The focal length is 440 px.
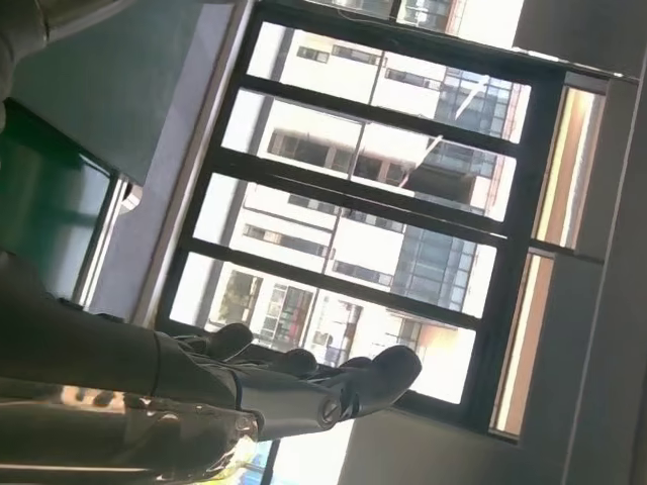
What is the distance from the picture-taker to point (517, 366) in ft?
8.487

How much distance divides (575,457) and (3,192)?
258.3 centimetres

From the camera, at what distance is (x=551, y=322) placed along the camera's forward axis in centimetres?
256.2

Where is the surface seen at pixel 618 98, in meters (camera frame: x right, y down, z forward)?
(1.771, -0.867, 2.720)

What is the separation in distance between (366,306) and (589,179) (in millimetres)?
1509

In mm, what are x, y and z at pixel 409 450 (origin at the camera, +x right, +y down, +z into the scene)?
(488, 1182, 2481)

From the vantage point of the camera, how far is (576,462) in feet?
7.130

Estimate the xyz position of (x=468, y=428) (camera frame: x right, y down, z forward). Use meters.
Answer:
(0.827, 1.069, 2.517)

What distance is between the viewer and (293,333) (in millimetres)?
2697

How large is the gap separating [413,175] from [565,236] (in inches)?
38.22

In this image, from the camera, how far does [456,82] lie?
119.05 inches

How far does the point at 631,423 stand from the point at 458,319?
3.078 feet

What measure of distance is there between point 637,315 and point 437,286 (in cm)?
100.2

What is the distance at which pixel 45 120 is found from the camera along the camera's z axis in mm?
496

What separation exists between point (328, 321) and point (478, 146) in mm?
1504

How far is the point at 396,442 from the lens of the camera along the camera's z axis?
8.175 ft

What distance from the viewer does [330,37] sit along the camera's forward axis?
3152mm

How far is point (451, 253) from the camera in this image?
275.3 cm
